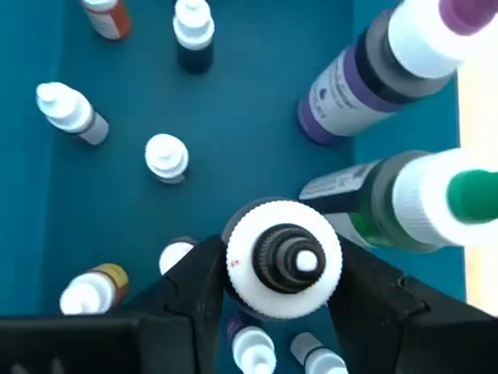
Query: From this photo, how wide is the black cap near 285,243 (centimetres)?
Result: 1.6 centimetres
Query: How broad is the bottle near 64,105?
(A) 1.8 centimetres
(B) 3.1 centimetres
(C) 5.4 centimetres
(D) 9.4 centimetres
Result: A
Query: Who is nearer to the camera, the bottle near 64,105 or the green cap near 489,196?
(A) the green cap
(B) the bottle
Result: A
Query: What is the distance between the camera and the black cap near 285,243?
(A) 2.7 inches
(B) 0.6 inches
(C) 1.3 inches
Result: A
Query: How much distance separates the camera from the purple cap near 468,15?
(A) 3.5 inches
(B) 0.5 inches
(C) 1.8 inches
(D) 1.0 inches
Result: A
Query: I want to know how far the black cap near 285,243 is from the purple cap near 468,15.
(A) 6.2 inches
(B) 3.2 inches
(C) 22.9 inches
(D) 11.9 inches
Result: B
